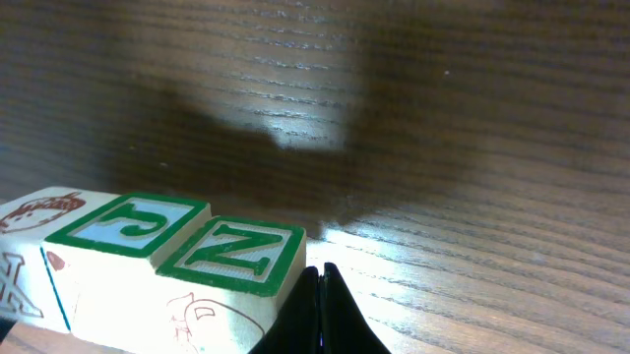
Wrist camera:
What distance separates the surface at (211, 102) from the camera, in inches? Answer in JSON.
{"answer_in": 4.1}
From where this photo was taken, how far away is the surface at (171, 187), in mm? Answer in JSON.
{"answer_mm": 116}
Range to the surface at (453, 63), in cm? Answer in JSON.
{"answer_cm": 8.7}
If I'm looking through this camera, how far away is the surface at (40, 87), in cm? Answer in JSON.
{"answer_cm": 11.3}
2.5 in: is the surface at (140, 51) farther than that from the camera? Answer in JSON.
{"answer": true}
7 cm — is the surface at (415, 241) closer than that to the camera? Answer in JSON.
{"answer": false}
